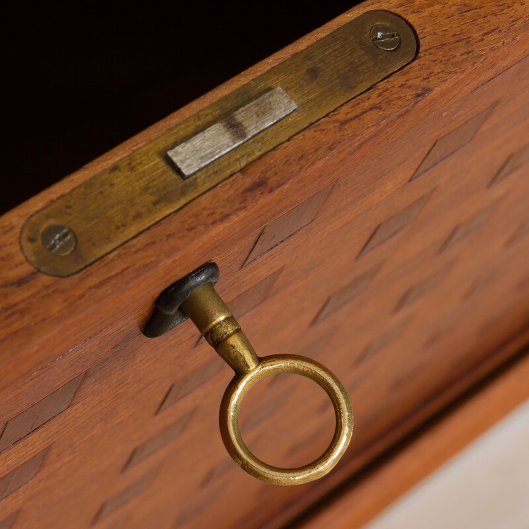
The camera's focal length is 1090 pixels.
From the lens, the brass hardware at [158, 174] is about 17.0 cm away.
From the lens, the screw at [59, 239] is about 16.4 cm away.
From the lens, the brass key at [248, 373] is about 18.1 cm away.
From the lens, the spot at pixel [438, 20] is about 18.7 cm away.
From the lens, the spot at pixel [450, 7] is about 18.9 cm away.
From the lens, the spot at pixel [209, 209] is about 16.8 cm away.
